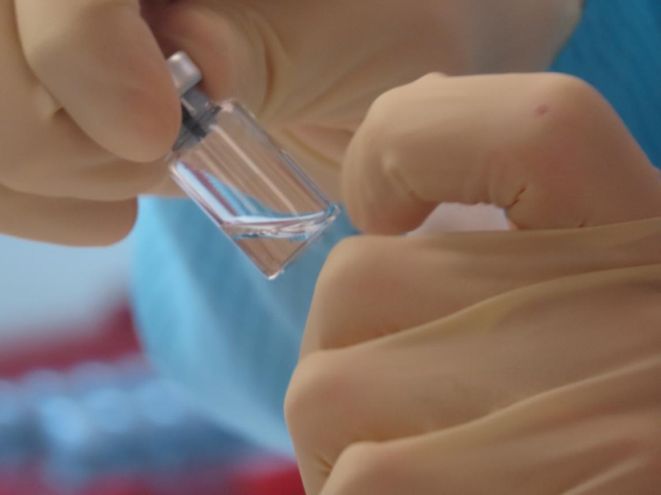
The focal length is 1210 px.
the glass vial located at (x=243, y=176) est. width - 14 mm.
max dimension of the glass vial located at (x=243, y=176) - 34 mm.
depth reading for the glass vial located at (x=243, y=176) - 175 mm.
